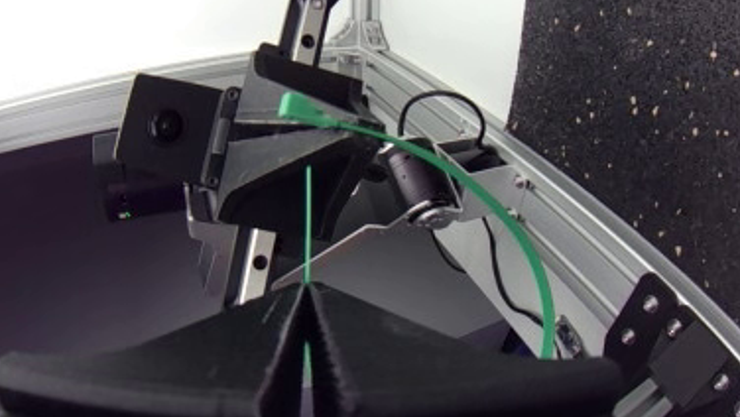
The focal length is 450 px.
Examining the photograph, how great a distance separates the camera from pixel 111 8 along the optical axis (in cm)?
54.4

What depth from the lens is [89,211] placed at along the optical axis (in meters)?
1.650

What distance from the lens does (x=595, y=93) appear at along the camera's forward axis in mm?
339

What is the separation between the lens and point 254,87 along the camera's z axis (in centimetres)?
15.8

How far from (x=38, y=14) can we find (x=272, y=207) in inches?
24.81

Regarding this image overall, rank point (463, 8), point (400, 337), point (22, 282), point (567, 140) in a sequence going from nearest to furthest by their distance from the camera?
point (400, 337)
point (567, 140)
point (463, 8)
point (22, 282)

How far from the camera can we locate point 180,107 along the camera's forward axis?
0.187 meters

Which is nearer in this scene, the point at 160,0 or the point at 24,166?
the point at 160,0

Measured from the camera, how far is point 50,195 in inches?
64.88

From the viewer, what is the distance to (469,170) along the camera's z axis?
1.408ft

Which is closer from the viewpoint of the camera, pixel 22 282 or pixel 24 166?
pixel 22 282

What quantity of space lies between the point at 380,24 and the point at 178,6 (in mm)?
332

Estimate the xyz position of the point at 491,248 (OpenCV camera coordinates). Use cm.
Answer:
(15.4, 5.2, 55.2)

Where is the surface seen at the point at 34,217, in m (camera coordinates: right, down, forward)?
(-1.426, 0.066, 1.527)

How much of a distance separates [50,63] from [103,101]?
0.377ft

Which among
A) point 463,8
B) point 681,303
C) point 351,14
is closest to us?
point 681,303

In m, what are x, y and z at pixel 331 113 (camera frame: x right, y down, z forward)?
(-0.010, -0.025, 0.114)

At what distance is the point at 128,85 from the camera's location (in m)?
0.594

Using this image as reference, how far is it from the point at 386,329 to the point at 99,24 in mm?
698

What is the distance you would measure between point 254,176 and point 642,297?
0.308m

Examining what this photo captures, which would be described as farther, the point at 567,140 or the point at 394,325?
the point at 567,140

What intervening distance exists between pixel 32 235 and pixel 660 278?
198.9 cm

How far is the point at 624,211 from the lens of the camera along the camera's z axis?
1.111 feet
